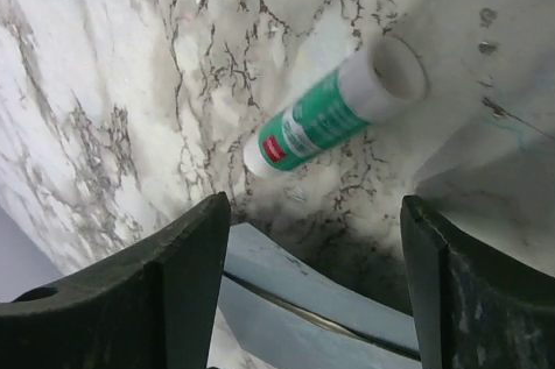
lens-to-green label near (318,121) distance (mm): 138
the green-and-white glue stick near (342,103) distance from lens (mm): 130
breadth of the green-and-white glue stick near (342,103) (mm): 19
Euclidean distance the green-and-white glue stick near (342,103) to the green label near (318,121) (mm): 12
